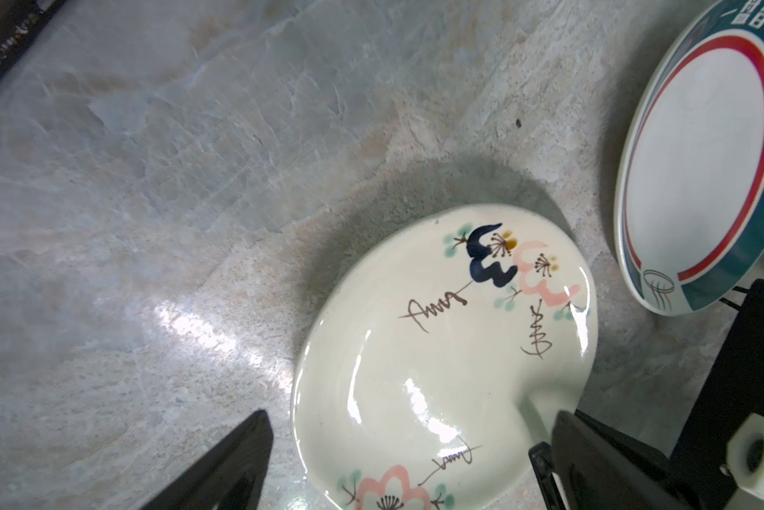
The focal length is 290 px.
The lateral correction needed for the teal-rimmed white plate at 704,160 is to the right.
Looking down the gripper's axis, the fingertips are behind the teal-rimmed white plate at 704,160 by 17.1 cm.
